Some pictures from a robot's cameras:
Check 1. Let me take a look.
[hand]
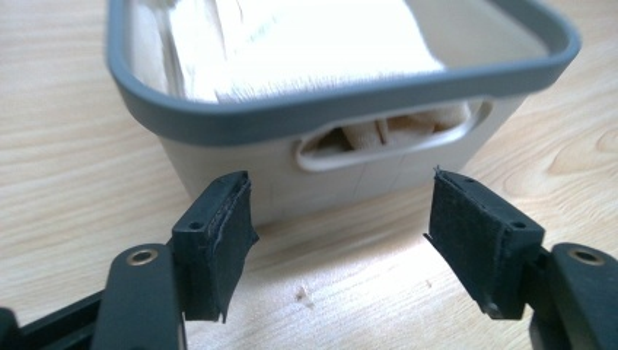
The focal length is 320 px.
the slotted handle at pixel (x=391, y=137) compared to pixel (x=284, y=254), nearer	the slotted handle at pixel (x=391, y=137)
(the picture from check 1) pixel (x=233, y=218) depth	86 mm
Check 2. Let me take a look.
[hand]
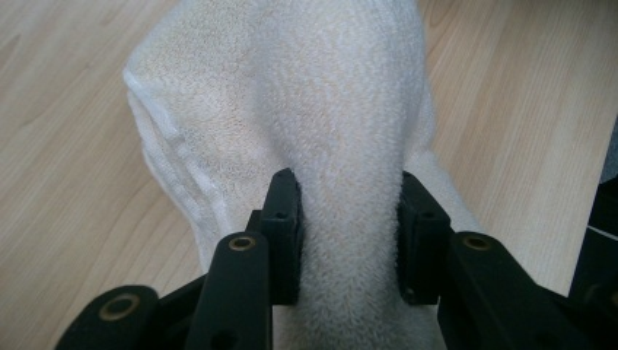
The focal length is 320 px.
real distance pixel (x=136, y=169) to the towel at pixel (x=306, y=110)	161 mm
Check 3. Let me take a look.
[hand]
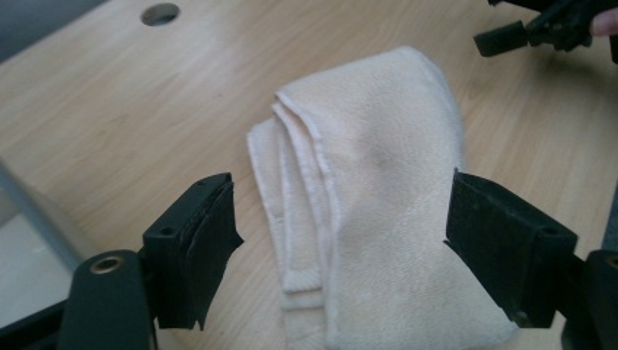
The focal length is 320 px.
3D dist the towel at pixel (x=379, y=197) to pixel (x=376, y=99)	72 mm
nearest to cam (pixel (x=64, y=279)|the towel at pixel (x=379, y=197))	the towel at pixel (x=379, y=197)
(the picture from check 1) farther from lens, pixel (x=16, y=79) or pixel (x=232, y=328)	pixel (x=16, y=79)
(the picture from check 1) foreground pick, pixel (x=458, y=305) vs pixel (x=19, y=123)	pixel (x=458, y=305)
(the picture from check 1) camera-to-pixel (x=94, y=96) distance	214 mm
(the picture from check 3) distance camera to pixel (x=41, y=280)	237 mm
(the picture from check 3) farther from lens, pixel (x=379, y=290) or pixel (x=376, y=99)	pixel (x=376, y=99)
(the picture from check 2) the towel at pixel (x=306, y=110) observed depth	93 mm
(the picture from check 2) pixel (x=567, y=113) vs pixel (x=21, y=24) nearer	pixel (x=567, y=113)
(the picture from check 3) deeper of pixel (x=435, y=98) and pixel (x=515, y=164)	pixel (x=515, y=164)
